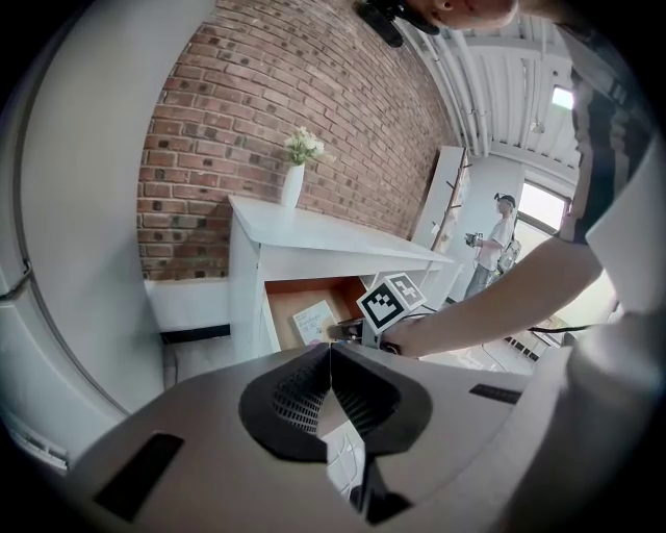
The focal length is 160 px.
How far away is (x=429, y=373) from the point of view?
2.21 inches

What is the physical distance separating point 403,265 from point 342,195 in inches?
23.78

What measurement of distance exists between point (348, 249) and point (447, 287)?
5.428 ft

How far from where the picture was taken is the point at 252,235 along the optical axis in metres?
0.147

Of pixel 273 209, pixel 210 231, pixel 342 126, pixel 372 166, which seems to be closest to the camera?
pixel 273 209

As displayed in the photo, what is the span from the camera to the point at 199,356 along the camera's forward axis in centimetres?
63.7

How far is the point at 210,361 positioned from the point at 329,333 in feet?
2.595

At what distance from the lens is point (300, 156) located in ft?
1.711

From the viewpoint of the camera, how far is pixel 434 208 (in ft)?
4.671

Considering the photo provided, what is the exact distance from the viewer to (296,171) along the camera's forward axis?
57.2 cm

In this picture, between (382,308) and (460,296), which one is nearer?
(382,308)

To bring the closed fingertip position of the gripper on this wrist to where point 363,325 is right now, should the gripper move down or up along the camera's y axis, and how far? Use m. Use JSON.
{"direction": "down", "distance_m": 0.040}

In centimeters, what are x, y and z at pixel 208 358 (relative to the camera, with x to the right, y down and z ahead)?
(-64.8, 47.7, 65.8)

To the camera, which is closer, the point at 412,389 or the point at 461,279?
the point at 412,389

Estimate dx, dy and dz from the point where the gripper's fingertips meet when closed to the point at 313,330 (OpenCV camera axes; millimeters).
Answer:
(-46, 96, 263)

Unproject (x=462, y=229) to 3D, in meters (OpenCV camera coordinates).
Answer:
(2.115, -0.646, 2.025)

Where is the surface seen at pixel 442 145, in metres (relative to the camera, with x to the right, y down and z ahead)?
(1.378, -1.520, 1.365)

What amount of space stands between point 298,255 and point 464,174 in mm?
2292

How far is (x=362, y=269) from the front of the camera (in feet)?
1.228

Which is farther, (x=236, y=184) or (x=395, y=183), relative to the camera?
(x=395, y=183)

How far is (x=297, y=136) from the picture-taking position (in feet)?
1.548

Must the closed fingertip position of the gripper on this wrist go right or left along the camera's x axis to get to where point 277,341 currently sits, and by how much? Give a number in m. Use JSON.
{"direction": "left", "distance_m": 0.089}

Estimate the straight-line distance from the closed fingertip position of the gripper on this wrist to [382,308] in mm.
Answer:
139

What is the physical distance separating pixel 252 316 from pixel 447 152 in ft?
7.189

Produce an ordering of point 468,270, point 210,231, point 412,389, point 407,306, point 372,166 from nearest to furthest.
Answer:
point 412,389, point 407,306, point 210,231, point 372,166, point 468,270

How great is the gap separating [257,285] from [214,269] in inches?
23.22

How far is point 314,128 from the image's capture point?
1.975 feet
